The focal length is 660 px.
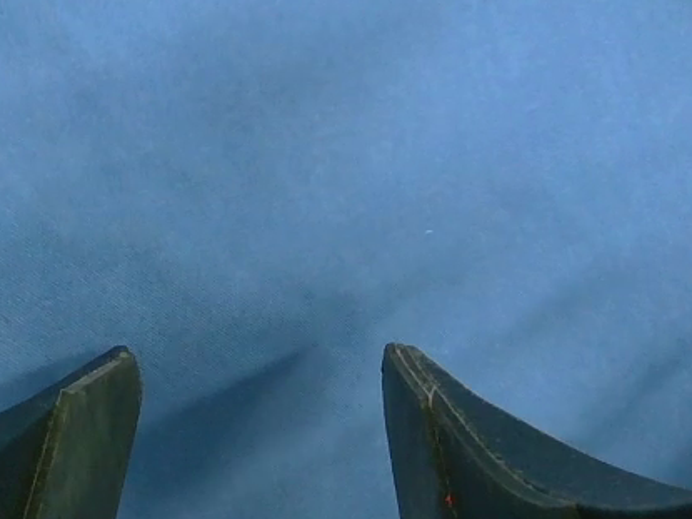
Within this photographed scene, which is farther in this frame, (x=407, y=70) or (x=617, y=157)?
(x=617, y=157)

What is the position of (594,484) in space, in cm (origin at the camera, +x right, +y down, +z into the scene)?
(2.6, 2.4, 7.1)

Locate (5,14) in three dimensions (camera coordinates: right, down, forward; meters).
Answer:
(-0.072, -0.052, 0.133)

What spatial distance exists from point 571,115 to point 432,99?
0.150ft

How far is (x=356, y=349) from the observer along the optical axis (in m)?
0.172

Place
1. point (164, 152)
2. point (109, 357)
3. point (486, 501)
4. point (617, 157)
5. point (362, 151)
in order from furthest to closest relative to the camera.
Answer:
1. point (617, 157)
2. point (362, 151)
3. point (164, 152)
4. point (109, 357)
5. point (486, 501)

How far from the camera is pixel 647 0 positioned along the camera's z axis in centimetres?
20.2

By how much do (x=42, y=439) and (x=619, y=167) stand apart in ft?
0.582

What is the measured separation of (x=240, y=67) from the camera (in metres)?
0.154

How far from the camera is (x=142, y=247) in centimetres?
14.8

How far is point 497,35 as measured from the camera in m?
0.182

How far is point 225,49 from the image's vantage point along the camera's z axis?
0.500 ft

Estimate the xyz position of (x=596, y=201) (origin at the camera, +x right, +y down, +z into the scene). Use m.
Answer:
(0.074, -0.017, 0.201)

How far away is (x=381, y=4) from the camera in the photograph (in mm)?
168

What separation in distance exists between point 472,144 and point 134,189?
9.1 cm

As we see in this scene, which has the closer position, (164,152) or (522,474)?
(522,474)

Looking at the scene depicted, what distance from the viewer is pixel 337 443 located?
6.78 inches

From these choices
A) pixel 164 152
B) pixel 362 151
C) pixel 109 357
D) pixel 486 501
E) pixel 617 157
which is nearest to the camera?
pixel 486 501

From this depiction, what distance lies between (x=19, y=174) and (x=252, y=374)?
0.071m

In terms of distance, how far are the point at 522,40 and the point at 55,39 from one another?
0.399 feet

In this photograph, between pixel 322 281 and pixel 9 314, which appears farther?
pixel 322 281

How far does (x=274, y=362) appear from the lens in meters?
0.164

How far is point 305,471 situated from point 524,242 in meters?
0.088
